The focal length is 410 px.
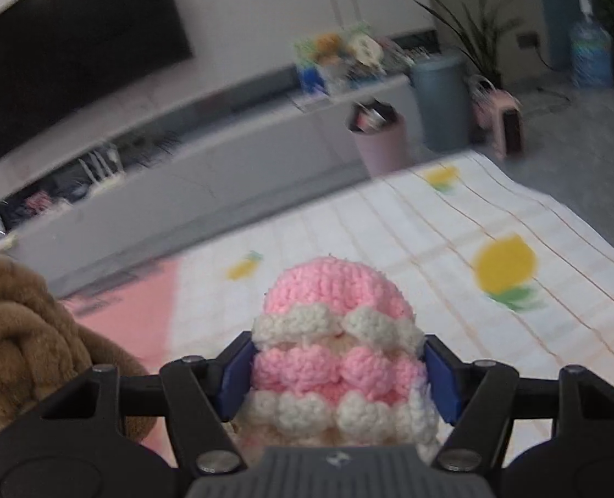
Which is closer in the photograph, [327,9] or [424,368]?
[424,368]

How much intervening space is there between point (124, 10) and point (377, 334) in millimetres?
1886

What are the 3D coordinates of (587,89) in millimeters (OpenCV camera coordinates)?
(1595, -927, 1828)

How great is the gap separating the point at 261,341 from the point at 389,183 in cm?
55.0

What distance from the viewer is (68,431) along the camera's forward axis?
60 mm

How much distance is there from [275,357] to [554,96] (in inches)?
93.01

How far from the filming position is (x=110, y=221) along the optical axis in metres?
1.74

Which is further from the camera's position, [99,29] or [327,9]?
[327,9]

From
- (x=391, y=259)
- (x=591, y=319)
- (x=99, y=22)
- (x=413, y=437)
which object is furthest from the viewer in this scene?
(x=99, y=22)

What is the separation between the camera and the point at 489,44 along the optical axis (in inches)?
69.93

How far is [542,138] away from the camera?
1523 millimetres

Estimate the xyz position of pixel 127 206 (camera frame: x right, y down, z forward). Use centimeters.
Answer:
(-80.9, -18.6, 171.9)

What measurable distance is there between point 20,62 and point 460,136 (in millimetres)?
2045

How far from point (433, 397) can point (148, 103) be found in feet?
6.48

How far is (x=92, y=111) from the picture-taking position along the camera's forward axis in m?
1.72

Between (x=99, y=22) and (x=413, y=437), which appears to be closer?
(x=413, y=437)

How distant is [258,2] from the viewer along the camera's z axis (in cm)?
162.2

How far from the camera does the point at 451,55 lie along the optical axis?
4.794 ft

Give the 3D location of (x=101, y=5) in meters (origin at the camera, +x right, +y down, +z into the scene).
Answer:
(-0.925, -1.050, 1.405)

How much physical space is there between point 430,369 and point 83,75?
1958mm

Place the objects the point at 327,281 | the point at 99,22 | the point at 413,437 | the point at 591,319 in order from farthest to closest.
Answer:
the point at 99,22 > the point at 591,319 > the point at 327,281 > the point at 413,437

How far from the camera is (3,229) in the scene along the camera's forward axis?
1839 mm

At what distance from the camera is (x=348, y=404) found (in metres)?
0.10
